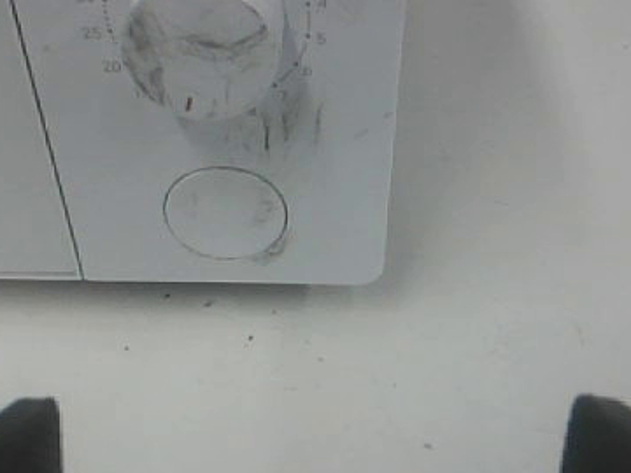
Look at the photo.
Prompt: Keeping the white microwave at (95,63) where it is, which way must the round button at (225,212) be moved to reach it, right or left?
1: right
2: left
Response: 2

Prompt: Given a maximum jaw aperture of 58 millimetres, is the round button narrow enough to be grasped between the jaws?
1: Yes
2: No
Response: 1

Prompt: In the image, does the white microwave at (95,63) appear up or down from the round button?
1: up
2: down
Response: 1

